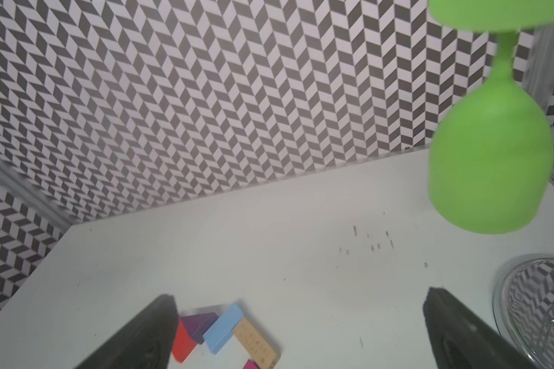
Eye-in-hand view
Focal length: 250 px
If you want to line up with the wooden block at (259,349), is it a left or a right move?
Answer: left
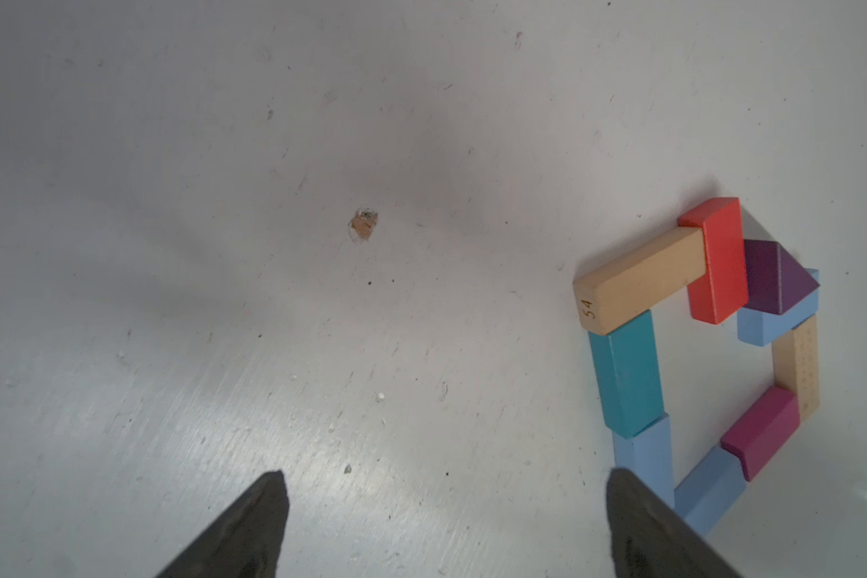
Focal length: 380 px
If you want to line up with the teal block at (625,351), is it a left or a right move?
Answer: right
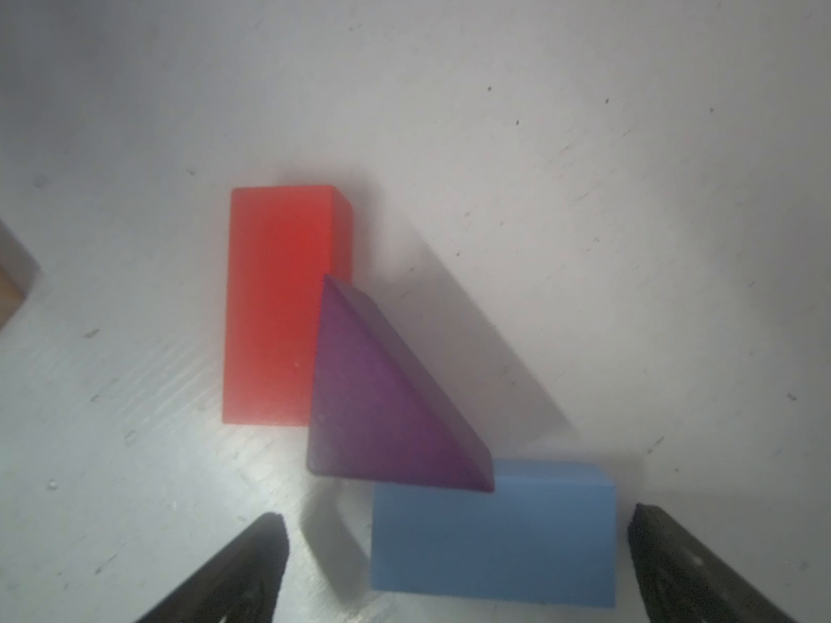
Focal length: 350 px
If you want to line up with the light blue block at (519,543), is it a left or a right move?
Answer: right
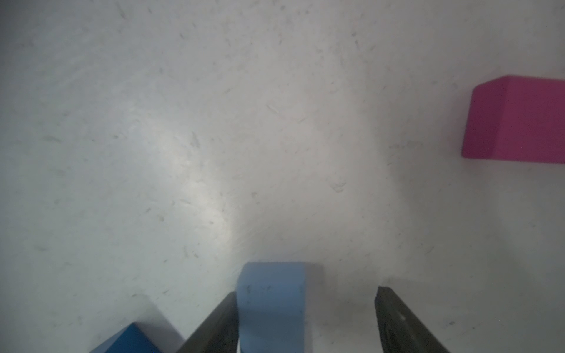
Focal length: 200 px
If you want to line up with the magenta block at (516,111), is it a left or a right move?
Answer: right
